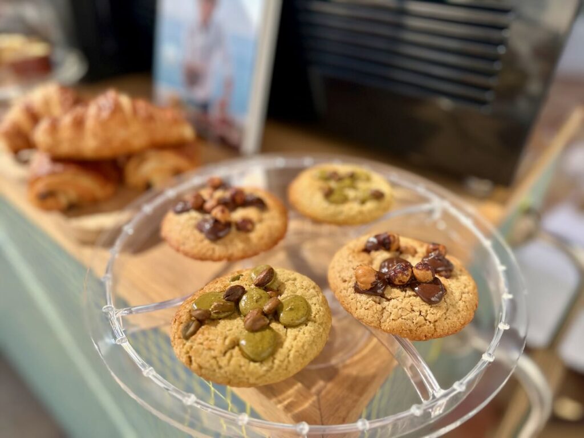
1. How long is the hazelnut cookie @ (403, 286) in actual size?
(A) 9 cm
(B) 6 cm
(A) 9 cm
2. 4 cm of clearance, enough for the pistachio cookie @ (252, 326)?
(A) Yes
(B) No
(B) No
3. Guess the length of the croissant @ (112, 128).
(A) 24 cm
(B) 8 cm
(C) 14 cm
(C) 14 cm
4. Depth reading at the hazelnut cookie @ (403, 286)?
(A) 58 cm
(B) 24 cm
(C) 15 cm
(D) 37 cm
(D) 37 cm
